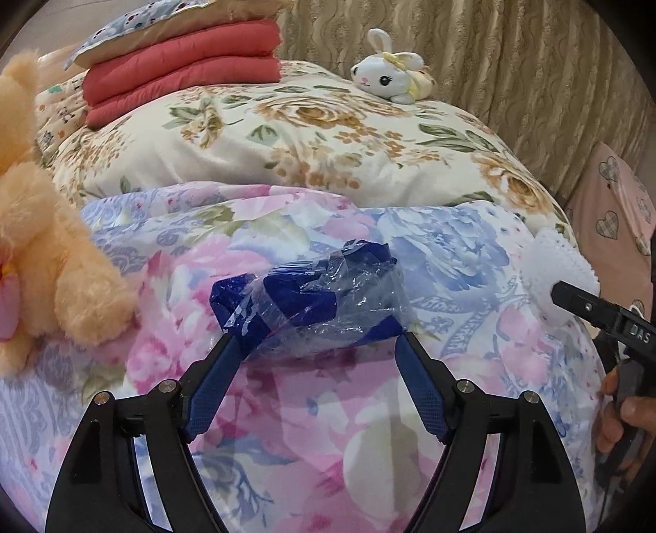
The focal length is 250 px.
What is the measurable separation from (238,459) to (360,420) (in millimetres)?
65

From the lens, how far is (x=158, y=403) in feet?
0.197

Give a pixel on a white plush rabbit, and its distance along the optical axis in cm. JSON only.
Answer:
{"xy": [389, 74], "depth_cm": 44.4}

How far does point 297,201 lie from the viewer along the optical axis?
0.727ft

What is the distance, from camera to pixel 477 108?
93.4 cm

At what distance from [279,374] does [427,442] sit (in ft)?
0.292

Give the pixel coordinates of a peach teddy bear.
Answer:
(37, 253)

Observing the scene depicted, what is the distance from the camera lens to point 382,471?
0.301ft

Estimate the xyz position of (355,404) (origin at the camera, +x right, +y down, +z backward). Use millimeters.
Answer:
(21, 69, -116)

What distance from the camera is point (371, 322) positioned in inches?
4.34

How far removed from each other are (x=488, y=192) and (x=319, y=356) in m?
0.315

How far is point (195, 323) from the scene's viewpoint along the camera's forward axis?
138 millimetres

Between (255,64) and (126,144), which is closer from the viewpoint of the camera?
(126,144)

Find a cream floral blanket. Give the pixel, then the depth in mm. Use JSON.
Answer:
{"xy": [287, 135], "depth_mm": 296}

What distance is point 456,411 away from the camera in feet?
0.202

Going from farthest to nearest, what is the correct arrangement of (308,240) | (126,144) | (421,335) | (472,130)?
(472,130)
(126,144)
(308,240)
(421,335)

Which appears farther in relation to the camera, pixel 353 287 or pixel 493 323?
pixel 493 323

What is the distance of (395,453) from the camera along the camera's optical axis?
9.8 centimetres

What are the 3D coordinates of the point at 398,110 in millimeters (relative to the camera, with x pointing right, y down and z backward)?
(164, -314, -410)

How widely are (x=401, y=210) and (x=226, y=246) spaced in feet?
0.521
